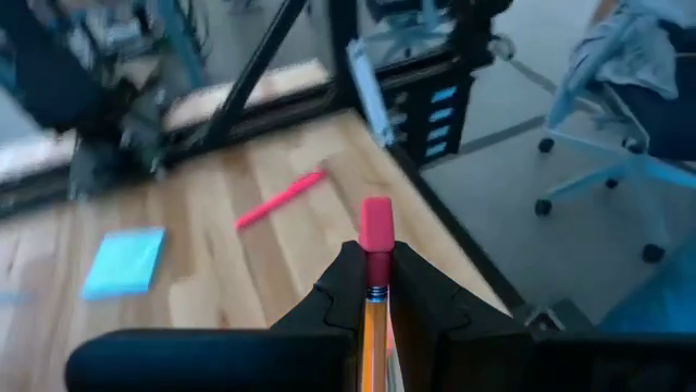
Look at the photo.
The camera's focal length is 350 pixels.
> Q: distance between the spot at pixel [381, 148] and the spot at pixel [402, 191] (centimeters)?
8.9
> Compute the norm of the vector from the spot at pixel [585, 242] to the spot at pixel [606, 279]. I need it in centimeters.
14.4
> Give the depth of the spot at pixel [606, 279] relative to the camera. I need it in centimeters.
112.5
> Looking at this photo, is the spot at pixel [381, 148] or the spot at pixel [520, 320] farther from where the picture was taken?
spot at pixel [381, 148]
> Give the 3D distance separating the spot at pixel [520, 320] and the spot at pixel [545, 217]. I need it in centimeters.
112.7
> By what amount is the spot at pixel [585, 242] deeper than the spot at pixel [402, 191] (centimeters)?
77.1
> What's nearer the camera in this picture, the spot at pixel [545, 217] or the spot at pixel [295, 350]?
spot at pixel [295, 350]
